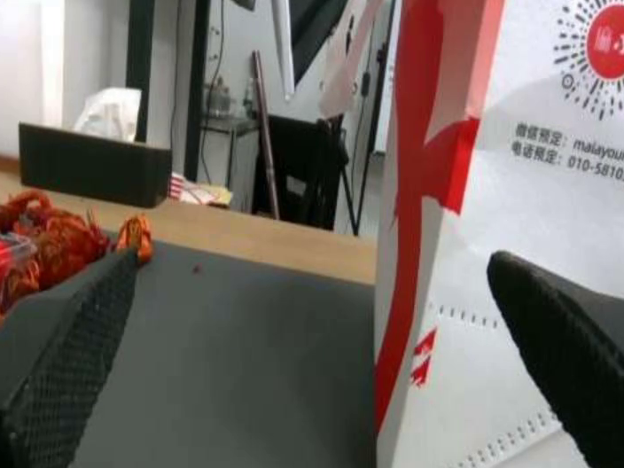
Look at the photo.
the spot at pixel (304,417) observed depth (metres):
0.30
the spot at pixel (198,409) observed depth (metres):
0.28
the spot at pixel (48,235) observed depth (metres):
0.41
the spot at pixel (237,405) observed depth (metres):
0.30
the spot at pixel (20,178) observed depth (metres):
0.69
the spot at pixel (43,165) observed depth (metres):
0.68
